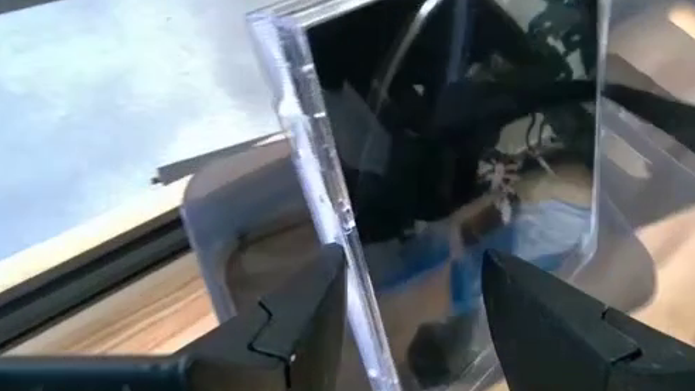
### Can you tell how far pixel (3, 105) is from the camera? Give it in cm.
124.9 cm.

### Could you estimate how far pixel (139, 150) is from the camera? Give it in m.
1.247 m.

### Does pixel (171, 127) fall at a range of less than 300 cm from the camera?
Yes.

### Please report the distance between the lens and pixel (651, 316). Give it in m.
0.278 m.

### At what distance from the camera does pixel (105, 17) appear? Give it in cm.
144.8 cm.

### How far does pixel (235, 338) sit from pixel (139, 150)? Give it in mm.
1303 mm.

